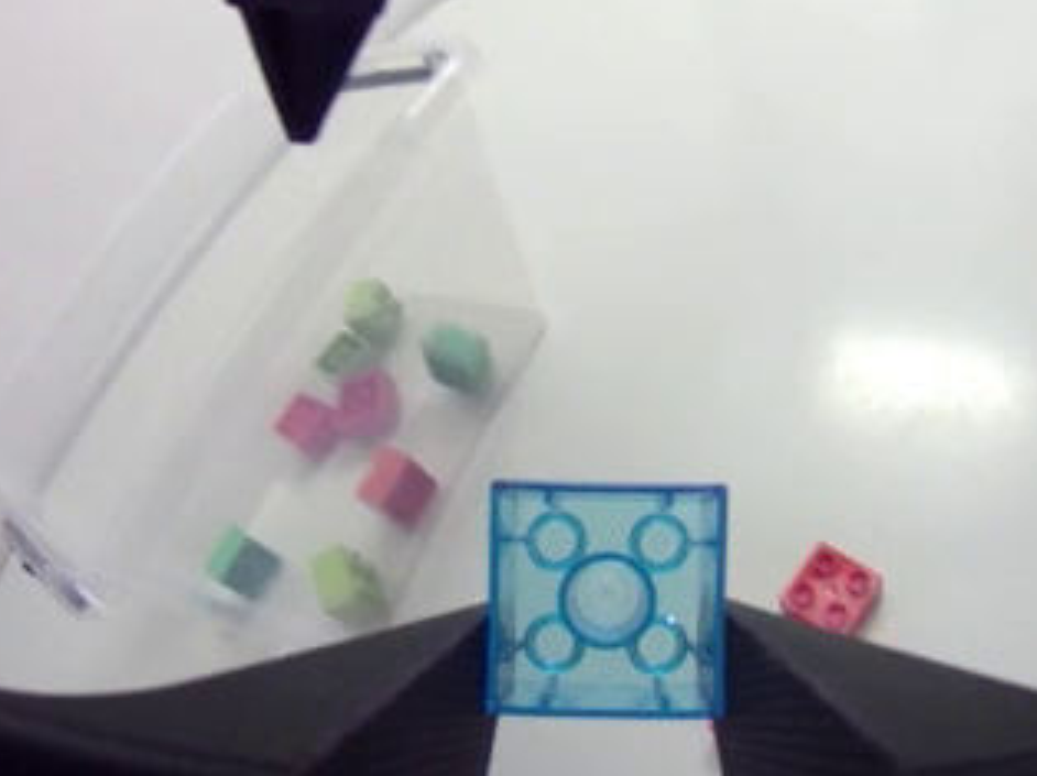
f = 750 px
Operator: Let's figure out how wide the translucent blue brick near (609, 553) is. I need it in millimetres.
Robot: 31 mm wide.
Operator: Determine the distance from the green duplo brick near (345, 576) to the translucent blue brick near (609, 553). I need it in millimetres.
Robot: Approximately 259 mm.
